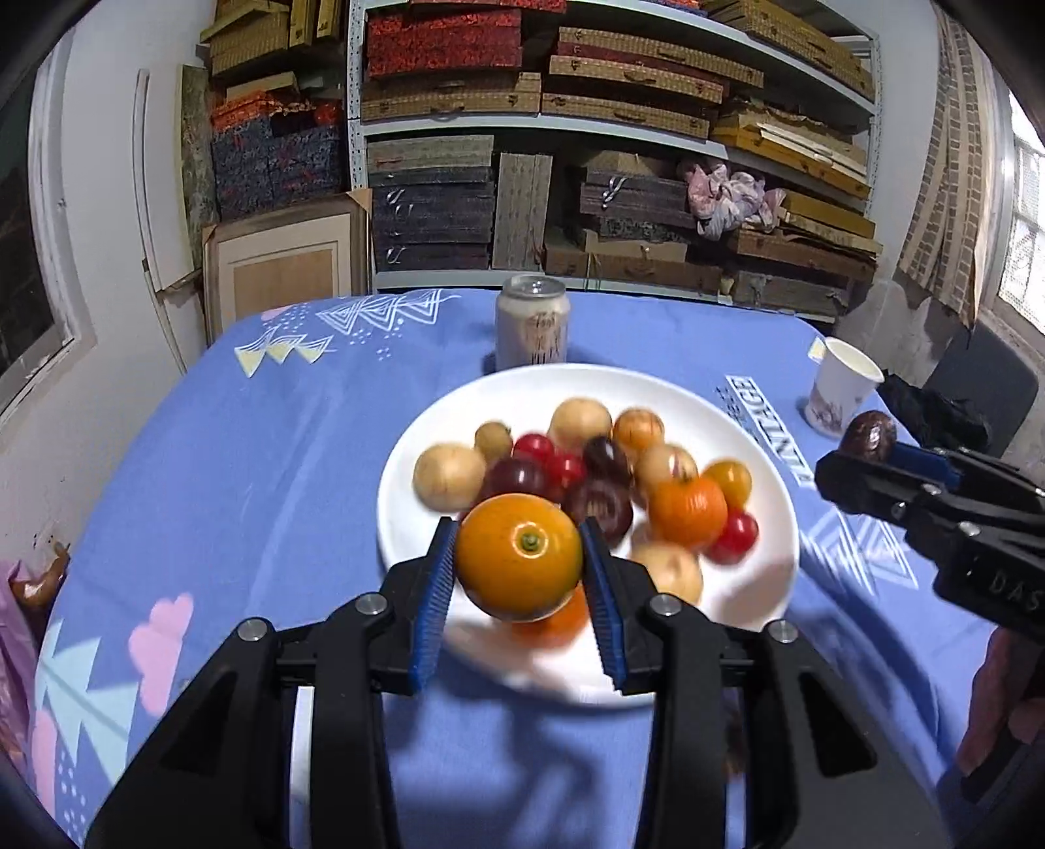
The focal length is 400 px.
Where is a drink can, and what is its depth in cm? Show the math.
Position in the image: (531, 330)
Edge pixels: (495, 321), (568, 322)
Size in pixels = sqrt((568 - 495)**2 + (322 - 321)**2) = 73 px
Real size ~ 6.1 cm
Distance = focal length * real size / size in pixels = 400 * 6.1 / 73 = 33.4 cm
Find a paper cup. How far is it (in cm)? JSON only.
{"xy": [839, 386], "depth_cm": 28.7}
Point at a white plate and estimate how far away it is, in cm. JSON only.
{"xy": [751, 451], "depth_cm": 25.4}
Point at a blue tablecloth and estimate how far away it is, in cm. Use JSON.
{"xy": [261, 458], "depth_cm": 27.4}
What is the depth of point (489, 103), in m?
0.862
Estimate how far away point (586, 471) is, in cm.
23.5
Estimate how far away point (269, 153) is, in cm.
92.9
